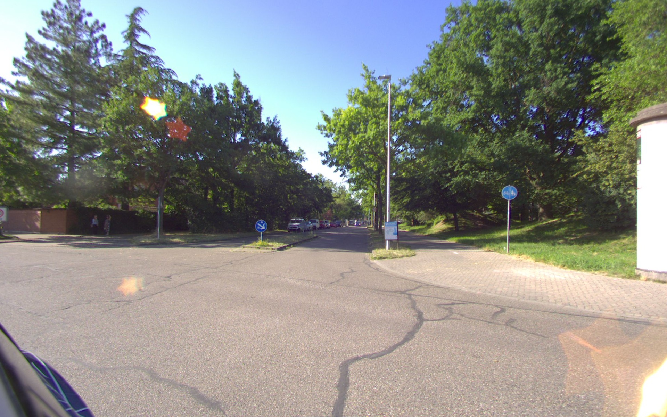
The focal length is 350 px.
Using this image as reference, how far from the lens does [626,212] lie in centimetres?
1668

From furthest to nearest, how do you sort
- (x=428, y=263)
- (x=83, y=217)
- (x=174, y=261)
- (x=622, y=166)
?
(x=83, y=217)
(x=622, y=166)
(x=428, y=263)
(x=174, y=261)

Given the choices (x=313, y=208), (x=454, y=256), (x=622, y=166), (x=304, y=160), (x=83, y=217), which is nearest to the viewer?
(x=454, y=256)

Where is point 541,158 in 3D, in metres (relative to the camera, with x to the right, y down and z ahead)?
(12.05, -2.66, 19.60)

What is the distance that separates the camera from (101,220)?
97.7 ft

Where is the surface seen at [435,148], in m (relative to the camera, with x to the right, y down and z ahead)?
(5.78, -3.08, 18.78)

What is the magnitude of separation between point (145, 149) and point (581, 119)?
29199mm

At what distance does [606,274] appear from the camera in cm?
922

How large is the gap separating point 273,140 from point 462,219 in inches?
905

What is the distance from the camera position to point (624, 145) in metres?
17.9

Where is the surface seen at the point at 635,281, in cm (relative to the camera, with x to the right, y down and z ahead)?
(734, 172, 828)

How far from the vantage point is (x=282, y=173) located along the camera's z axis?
4194 cm

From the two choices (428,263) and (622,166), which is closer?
(428,263)

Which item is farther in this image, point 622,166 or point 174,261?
point 622,166

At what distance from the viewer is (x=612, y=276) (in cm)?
892

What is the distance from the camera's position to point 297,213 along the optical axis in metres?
56.0

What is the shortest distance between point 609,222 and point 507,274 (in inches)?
475

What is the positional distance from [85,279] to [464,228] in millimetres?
35079

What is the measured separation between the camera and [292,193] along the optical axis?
4958cm

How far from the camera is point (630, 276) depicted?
8.60 meters

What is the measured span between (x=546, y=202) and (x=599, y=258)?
1420 centimetres

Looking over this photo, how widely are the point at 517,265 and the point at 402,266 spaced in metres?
3.73

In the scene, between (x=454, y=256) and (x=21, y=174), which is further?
(x=21, y=174)
